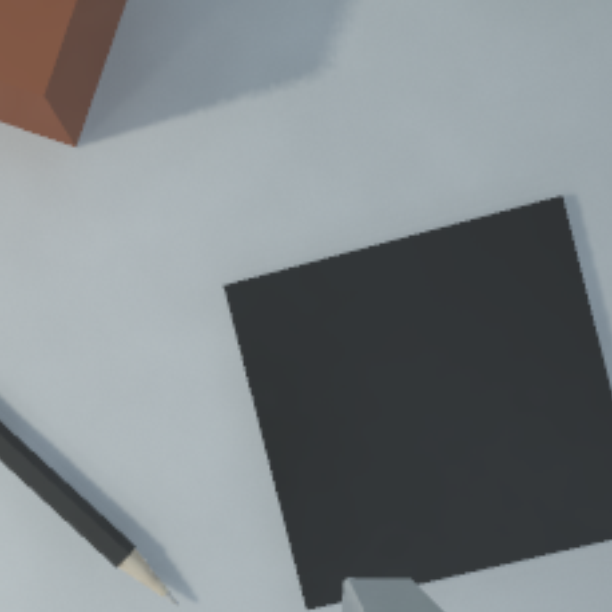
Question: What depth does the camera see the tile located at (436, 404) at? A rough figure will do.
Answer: Roughly 243 mm from the viewpoint.

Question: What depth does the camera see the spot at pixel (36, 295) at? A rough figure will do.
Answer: Roughly 237 mm from the viewpoint.

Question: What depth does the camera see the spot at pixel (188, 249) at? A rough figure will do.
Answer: Roughly 242 mm from the viewpoint.

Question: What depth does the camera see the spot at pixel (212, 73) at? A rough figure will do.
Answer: Roughly 246 mm from the viewpoint.

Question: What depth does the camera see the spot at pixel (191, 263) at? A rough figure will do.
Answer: Roughly 242 mm from the viewpoint.

